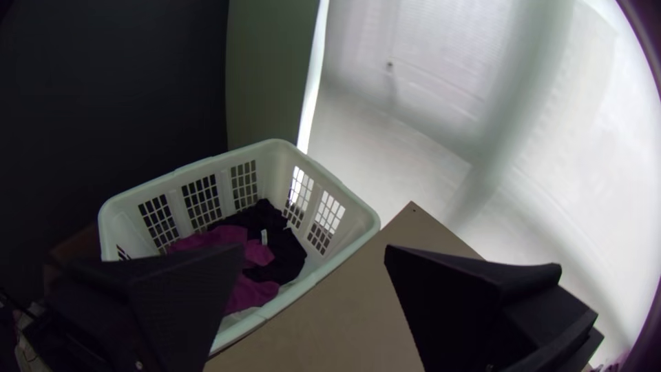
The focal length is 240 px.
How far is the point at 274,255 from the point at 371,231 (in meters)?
0.315

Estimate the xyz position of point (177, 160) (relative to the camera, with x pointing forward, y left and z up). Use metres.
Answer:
(1.056, 0.692, 0.150)

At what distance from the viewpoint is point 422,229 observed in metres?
0.496

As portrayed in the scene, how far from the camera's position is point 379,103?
0.567 m

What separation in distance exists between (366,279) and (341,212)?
8.80 inches

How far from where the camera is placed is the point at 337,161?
2.502 ft

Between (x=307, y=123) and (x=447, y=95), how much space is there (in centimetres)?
46.8

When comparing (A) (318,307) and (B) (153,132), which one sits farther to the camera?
(B) (153,132)

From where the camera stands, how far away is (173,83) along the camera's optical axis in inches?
32.19

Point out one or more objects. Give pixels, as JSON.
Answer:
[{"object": "magenta garment", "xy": [219, 238]}]

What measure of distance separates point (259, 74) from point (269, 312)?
805 millimetres

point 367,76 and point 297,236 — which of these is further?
point 297,236

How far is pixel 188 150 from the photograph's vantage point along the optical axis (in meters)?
1.070

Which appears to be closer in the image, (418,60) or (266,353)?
(266,353)

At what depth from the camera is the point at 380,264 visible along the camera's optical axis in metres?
0.415

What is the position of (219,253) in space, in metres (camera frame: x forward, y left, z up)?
(0.081, 0.035, -0.023)

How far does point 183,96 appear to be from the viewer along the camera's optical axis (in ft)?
2.926

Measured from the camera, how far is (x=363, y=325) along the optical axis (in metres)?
0.323
